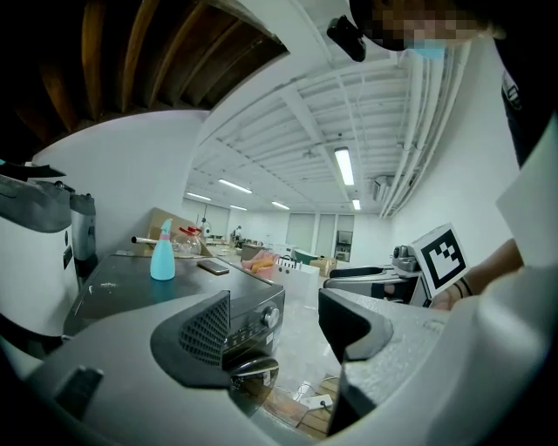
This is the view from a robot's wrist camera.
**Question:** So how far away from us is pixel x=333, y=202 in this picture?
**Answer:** That's 507.9 cm.

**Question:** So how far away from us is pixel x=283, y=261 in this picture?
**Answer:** That's 334.3 cm.

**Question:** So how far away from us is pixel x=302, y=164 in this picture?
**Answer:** That's 284.5 cm.

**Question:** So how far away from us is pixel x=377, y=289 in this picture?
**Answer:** That's 12.5 cm.

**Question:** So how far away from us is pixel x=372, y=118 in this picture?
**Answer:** That's 121.4 cm.

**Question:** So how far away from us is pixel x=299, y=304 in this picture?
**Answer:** That's 251.0 cm.

